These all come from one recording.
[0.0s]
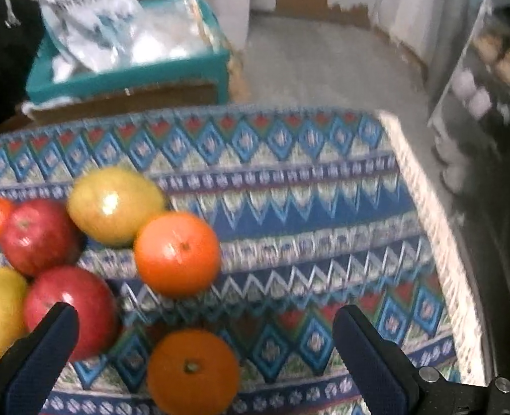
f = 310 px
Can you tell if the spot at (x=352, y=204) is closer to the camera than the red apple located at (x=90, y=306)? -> No
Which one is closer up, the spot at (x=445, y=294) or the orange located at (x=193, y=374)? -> The orange located at (x=193, y=374)
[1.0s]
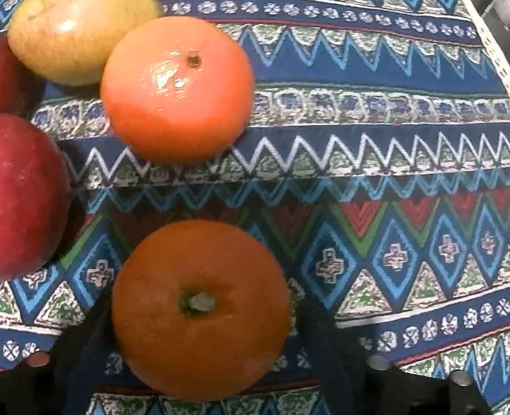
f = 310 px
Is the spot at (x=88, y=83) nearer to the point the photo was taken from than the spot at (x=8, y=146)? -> No
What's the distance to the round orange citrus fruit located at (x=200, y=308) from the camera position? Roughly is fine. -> 8 cm
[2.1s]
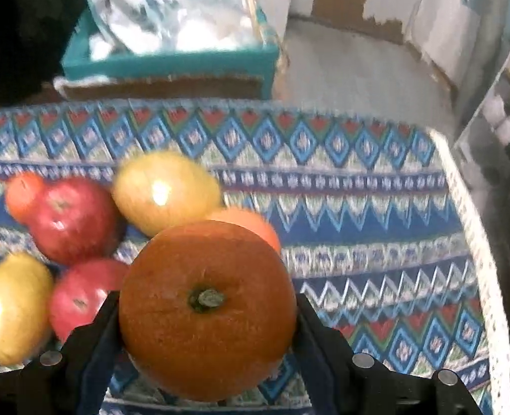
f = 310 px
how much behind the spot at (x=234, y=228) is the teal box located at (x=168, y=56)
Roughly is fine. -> 31 cm
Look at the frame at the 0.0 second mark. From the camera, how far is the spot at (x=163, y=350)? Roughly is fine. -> 18 cm
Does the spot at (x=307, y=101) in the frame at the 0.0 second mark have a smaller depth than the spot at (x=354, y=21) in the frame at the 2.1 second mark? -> Yes
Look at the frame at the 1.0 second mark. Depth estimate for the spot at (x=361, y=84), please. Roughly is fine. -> 17 cm
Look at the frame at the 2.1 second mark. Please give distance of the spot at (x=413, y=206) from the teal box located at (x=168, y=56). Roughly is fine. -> 38 cm
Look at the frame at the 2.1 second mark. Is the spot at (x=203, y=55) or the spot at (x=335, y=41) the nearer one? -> The spot at (x=203, y=55)
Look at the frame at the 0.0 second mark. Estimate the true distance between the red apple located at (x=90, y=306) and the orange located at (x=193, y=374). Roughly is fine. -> 8 cm
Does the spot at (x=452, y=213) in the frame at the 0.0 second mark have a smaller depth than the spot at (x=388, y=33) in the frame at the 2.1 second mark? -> Yes
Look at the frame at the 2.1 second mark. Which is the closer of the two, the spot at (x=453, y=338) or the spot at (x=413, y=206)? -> The spot at (x=453, y=338)
